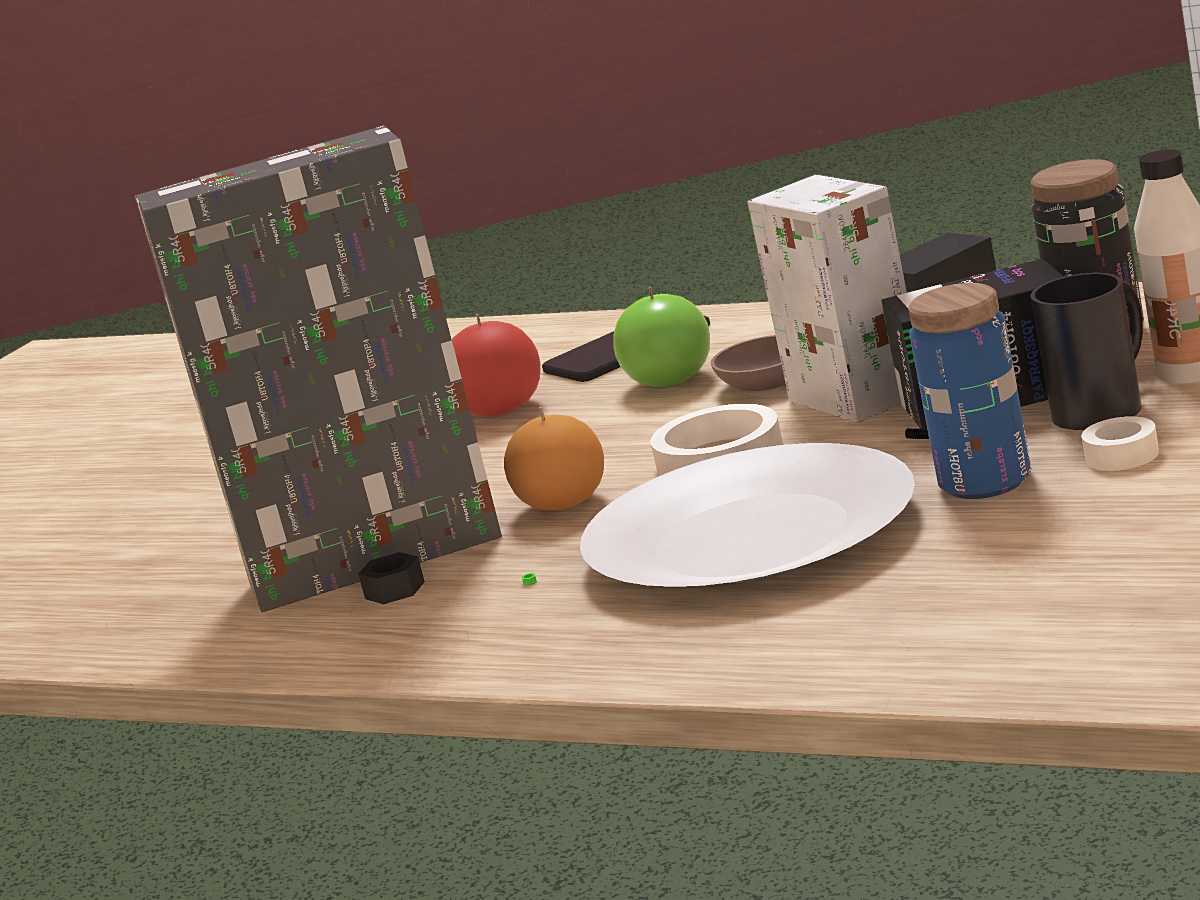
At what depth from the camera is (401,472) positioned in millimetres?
1823

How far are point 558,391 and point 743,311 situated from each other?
201 millimetres

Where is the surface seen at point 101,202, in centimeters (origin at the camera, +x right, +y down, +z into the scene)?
(-101.7, -50.5, 513.9)

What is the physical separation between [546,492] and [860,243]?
301 mm

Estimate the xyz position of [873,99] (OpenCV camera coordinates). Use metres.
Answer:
(0.562, -0.720, 5.174)

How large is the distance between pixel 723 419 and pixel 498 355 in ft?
0.760

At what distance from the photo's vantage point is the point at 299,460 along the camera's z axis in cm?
180.0

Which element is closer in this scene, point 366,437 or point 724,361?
point 366,437

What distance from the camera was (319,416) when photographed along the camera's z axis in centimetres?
179.5

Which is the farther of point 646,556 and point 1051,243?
point 1051,243

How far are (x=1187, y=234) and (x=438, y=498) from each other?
57.2cm

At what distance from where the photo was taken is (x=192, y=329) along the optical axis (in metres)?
1.753

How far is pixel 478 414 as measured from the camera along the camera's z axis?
210.6 cm

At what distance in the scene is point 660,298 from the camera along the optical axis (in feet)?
6.803

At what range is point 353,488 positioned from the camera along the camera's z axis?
5.961 ft

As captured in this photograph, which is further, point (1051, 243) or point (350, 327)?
point (1051, 243)

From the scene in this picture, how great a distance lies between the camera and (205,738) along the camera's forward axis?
313.9 centimetres
